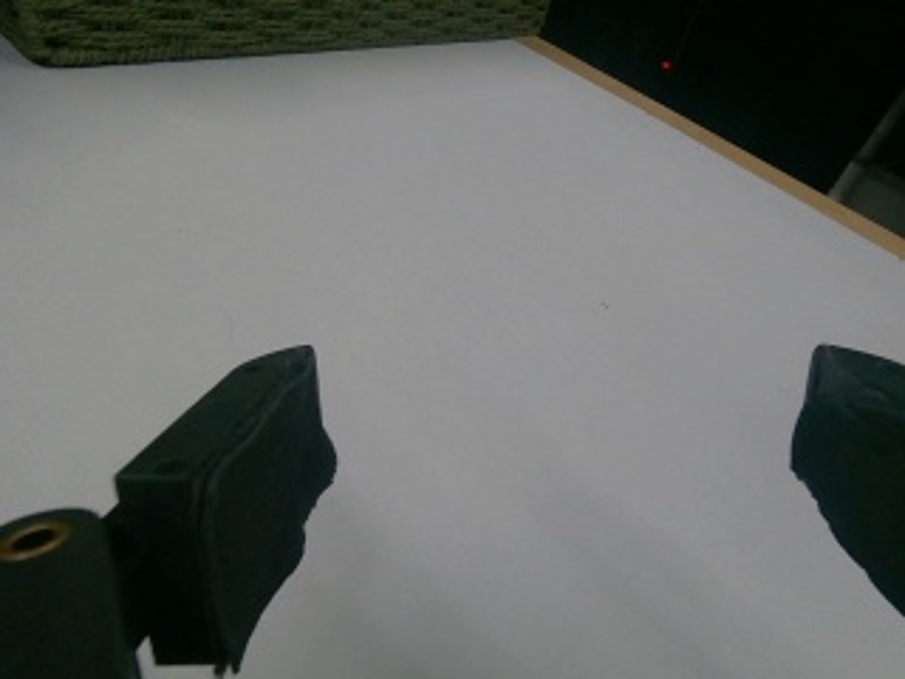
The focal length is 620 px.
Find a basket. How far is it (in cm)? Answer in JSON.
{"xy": [66, 32], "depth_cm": 28.1}
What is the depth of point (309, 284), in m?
0.222
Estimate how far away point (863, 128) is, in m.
1.464
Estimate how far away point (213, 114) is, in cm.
29.1
